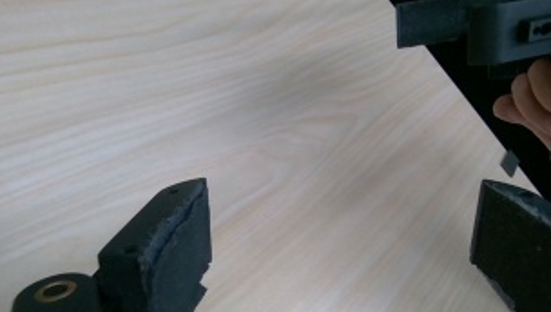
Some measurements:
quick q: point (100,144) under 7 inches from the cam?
No
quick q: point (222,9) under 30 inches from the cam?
Yes
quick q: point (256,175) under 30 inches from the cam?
Yes
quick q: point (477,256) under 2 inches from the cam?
No
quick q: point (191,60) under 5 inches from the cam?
No
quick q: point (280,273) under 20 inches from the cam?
Yes
